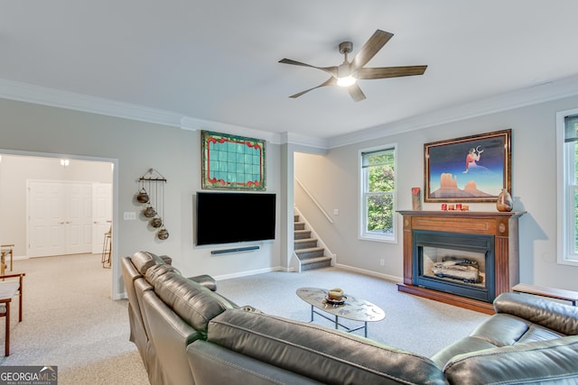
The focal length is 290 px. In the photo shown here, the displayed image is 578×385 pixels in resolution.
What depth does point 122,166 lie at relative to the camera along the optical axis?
4094 mm

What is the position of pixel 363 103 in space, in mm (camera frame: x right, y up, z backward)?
(1047, 1256, -4020)

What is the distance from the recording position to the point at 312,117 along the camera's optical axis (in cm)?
470

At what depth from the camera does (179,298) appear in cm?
147

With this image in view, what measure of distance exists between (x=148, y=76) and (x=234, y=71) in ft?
3.19

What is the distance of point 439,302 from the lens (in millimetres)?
3926

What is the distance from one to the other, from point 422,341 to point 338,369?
2489mm

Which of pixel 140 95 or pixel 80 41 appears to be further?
pixel 140 95

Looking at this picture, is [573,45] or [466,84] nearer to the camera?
[573,45]

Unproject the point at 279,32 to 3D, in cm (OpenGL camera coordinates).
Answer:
(-8, 132, -235)

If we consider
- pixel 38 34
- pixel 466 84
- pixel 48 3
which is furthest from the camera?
pixel 466 84

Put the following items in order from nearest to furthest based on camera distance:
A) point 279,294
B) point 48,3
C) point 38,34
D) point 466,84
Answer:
point 48,3 < point 38,34 < point 466,84 < point 279,294

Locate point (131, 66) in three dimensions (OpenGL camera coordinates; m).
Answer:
(-1.61, 1.29, -2.93)

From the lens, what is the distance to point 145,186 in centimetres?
428

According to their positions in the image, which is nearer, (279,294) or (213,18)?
(213,18)

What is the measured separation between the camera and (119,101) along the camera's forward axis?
394cm

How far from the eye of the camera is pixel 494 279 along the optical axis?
3566mm

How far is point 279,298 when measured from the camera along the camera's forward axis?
4039 mm

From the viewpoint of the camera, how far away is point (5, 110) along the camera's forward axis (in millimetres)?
3365

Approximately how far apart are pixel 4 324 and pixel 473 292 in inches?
218

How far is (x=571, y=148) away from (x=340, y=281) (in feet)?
11.6

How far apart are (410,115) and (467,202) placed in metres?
1.58

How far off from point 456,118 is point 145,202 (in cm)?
476
